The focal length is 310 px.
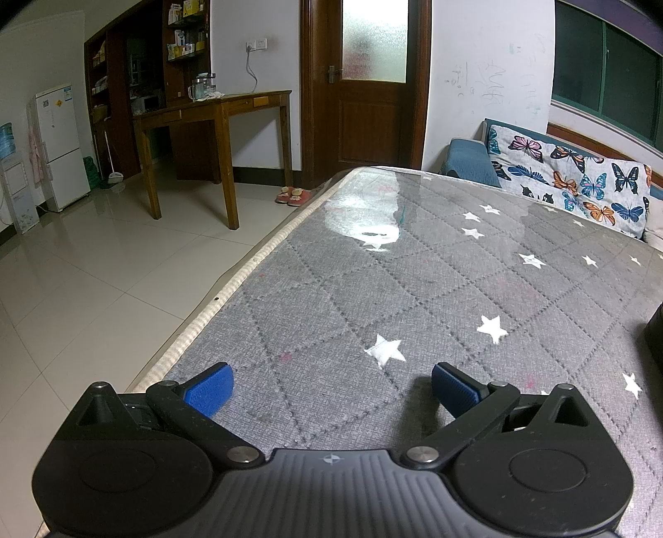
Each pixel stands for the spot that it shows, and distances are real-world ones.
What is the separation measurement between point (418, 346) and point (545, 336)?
0.10m

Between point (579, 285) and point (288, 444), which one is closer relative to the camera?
point (288, 444)

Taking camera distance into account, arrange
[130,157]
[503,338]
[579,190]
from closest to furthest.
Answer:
[503,338] → [579,190] → [130,157]

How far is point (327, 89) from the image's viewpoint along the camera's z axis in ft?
6.28

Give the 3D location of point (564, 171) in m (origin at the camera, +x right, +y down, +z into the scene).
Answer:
(1.282, -0.674, 1.250)

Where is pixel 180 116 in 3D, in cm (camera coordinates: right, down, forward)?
(-84.5, -97.7, 135.6)

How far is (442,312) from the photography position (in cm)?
20.4

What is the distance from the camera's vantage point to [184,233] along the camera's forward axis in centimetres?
169.6

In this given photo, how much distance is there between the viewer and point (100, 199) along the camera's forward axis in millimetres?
2448

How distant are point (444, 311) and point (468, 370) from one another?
2.04 inches

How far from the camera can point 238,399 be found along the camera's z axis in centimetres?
15.0

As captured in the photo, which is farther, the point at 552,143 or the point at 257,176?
the point at 257,176

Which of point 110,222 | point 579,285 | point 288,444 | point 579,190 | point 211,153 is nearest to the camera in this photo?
point 288,444

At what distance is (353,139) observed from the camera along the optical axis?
7.018 ft

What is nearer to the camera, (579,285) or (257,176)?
(579,285)

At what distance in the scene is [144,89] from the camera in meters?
2.82

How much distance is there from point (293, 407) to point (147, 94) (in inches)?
180.49

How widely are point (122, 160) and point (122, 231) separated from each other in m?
1.87

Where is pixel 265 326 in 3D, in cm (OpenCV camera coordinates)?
(-4.3, 2.2, 19.3)

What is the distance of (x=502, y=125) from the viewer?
1391 mm

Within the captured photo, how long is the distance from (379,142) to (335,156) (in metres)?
0.38

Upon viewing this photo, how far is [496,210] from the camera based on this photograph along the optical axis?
14.04 inches

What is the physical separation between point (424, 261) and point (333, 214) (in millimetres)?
121
